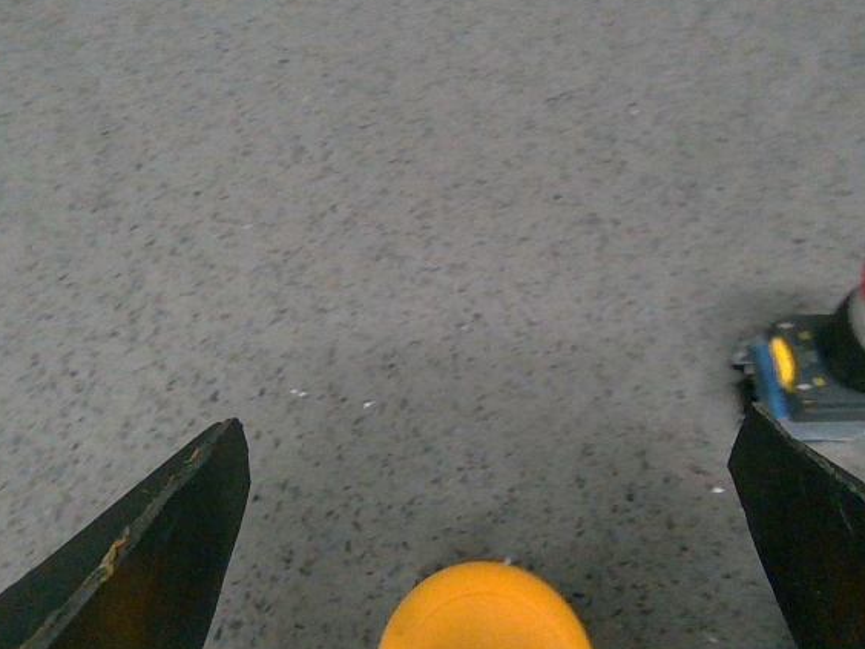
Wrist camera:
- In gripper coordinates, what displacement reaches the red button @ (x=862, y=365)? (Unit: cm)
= 9.8 to the right / 2.1 down / 4.3 forward
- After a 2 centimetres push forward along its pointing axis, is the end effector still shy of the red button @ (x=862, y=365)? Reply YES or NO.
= YES
